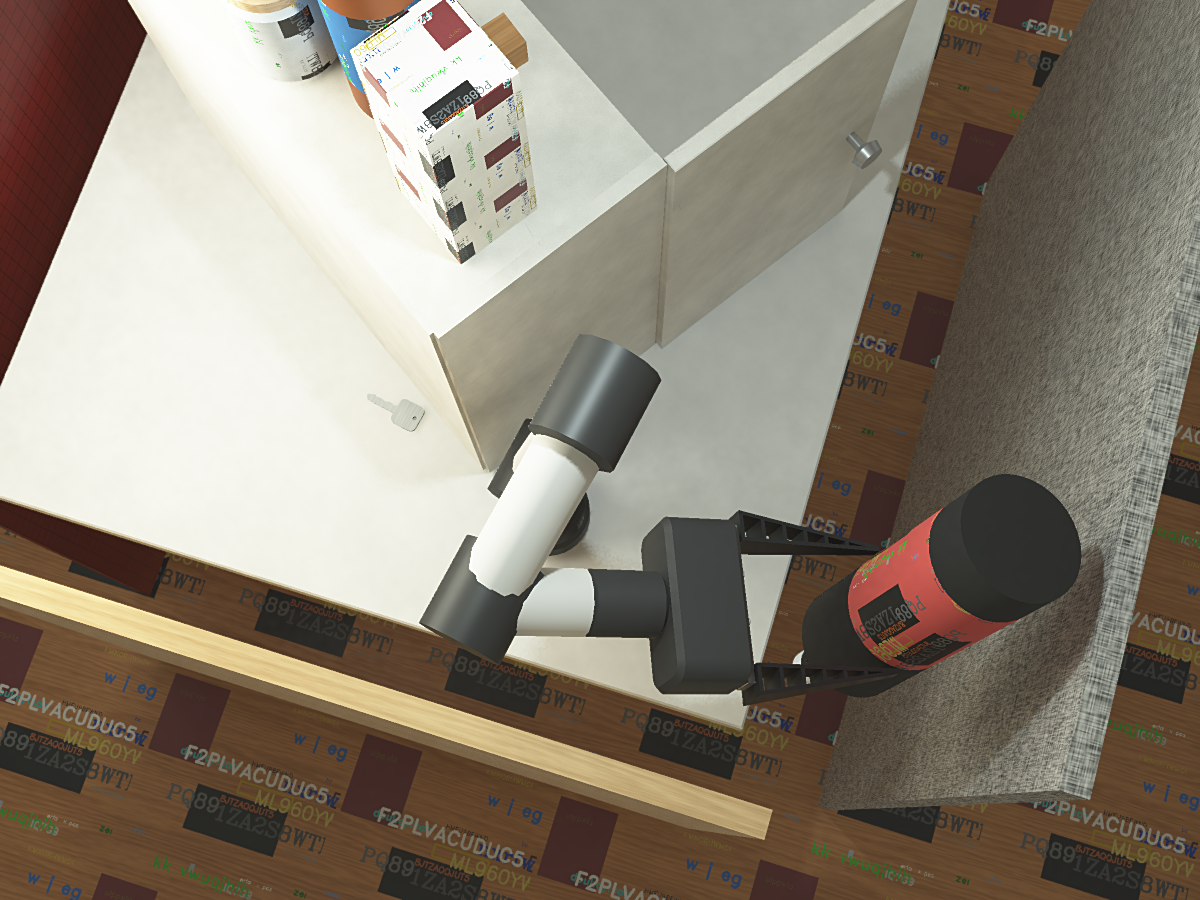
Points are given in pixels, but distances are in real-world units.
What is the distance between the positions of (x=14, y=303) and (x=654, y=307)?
2.284 ft

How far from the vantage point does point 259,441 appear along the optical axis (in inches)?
58.13

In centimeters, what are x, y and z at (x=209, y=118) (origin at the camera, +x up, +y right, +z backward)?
(31.0, -36.6, -143.1)

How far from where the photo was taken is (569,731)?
220.1 cm

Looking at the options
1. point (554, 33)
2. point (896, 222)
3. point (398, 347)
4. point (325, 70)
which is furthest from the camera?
point (896, 222)

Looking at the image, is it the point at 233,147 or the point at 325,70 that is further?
the point at 233,147

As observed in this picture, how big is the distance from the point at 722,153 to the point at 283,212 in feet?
1.63

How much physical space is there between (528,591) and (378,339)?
1.823ft

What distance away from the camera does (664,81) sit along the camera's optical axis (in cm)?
155.9

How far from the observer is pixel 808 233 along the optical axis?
4.948ft

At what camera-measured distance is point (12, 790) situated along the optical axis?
86.33 inches

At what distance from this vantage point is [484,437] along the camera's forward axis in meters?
1.35

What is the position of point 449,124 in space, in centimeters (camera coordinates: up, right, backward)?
(18.7, -8.6, -87.6)

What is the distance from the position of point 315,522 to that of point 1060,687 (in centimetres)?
72.3

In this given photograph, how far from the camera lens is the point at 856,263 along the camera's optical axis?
1510mm

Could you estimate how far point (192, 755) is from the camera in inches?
86.64

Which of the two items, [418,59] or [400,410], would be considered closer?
[418,59]
